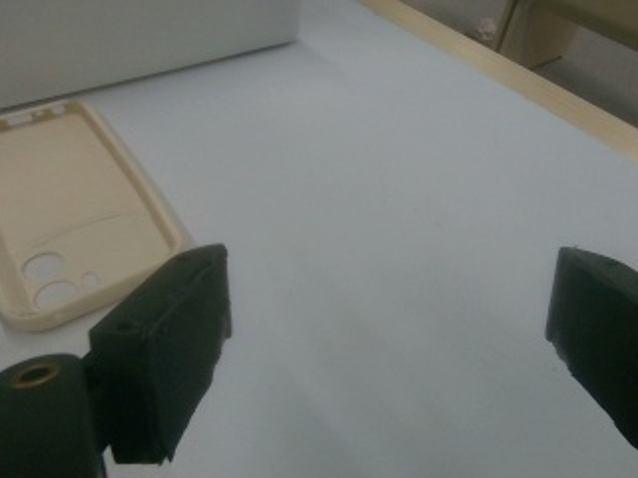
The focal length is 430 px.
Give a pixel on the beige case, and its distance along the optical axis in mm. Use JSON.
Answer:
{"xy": [56, 226], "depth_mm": 243}

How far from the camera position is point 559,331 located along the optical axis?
0.089 m

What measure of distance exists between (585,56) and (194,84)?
2349 mm

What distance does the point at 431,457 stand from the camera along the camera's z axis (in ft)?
0.572

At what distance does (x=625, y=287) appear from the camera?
2.85 inches

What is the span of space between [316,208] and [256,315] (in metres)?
0.081

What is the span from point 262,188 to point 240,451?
153 mm

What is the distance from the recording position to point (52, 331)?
0.204 m

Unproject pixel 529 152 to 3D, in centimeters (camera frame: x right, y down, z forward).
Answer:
(16.0, -6.6, 31.8)

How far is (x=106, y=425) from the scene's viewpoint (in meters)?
0.067

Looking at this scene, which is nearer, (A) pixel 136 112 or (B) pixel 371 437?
(B) pixel 371 437

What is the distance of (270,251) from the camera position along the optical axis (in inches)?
9.49

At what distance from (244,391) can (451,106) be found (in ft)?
0.915

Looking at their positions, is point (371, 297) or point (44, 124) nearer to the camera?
point (371, 297)

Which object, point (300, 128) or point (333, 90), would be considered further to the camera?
point (333, 90)

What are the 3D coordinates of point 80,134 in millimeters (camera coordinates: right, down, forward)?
(-156, -69, 296)

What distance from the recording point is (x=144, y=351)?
2.55 inches

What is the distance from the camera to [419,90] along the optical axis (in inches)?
14.35
